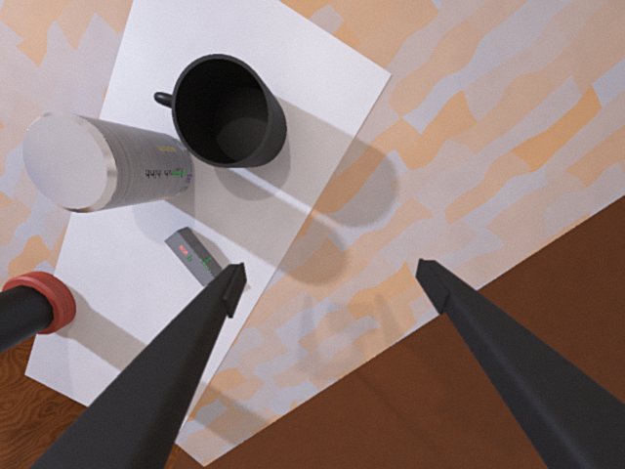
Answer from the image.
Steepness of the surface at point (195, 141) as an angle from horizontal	90 deg
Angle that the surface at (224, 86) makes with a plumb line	1 deg
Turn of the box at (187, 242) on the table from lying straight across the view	54 deg
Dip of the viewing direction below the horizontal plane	74 deg
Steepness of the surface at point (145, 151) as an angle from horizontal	90 deg
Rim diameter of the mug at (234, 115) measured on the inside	79 mm
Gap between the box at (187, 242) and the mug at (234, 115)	99 mm
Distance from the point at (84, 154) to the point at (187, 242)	129 mm
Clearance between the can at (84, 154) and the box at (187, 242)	37 mm
